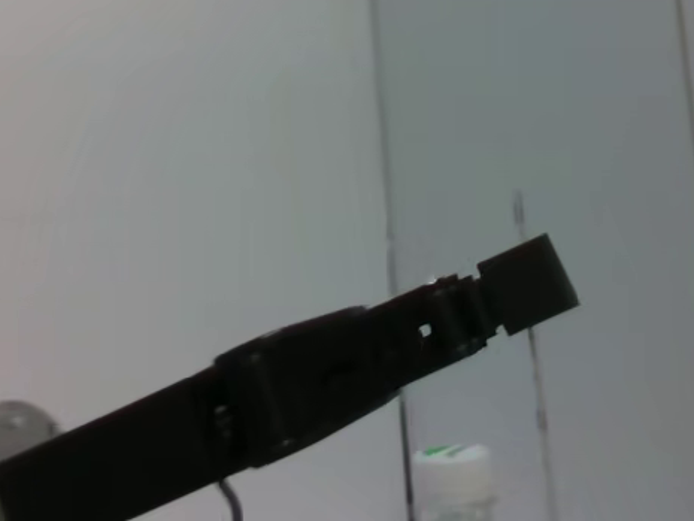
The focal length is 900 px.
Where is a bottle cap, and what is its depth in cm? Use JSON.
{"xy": [449, 463], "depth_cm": 35.3}
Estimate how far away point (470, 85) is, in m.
0.780
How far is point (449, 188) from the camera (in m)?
0.812
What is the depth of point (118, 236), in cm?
77.1
